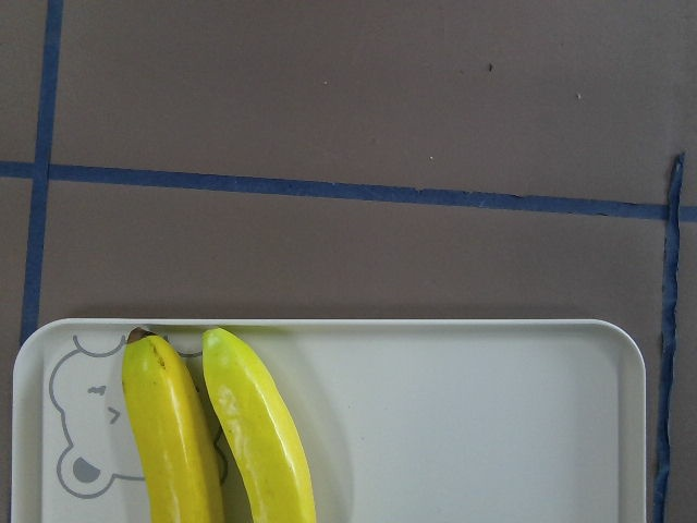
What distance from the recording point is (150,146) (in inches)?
12.52

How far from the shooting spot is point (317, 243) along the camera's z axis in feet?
1.049

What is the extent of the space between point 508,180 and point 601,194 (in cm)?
6.2

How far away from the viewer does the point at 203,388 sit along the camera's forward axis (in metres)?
0.312

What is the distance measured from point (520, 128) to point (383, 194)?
0.321ft

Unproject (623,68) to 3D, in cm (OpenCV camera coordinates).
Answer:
(17.9, -12.8, 32.9)

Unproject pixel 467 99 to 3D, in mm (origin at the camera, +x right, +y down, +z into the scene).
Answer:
(76, -106, 325)

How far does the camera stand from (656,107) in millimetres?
329

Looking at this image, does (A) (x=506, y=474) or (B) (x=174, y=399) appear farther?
(A) (x=506, y=474)

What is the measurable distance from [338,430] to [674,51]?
1.078ft

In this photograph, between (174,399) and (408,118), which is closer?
(174,399)

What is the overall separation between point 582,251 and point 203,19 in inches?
11.15

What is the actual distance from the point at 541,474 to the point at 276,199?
24.1 centimetres

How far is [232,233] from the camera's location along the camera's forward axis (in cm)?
31.8

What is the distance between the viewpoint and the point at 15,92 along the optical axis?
0.316 metres

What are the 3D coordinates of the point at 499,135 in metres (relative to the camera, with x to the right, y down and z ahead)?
(0.096, -0.083, 0.325)

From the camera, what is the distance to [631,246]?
326mm

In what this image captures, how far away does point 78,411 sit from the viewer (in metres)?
0.310

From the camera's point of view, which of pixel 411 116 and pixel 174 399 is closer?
pixel 174 399

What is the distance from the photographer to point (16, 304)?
12.31 inches

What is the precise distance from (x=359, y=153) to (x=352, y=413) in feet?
0.538
